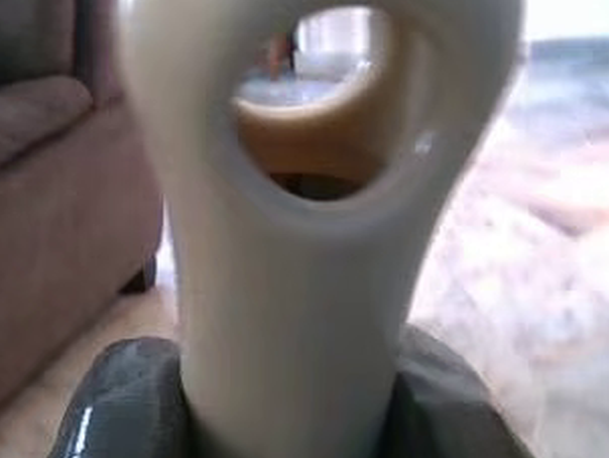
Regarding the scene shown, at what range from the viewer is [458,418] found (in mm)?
76

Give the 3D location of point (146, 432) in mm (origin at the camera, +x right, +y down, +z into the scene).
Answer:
(-14, 18, 69)

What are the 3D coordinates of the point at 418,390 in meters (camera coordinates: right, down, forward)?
(0.011, 0.016, 0.080)

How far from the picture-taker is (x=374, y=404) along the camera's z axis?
76mm

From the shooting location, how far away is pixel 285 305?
67 mm

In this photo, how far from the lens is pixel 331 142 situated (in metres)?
0.07

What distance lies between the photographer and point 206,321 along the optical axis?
2.79 inches

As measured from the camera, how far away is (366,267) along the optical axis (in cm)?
6.7

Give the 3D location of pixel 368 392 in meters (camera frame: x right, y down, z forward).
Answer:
(0.006, 0.015, 0.075)

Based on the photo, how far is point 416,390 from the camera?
0.08 metres

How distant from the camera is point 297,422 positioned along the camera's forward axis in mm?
73

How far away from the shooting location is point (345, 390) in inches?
2.85
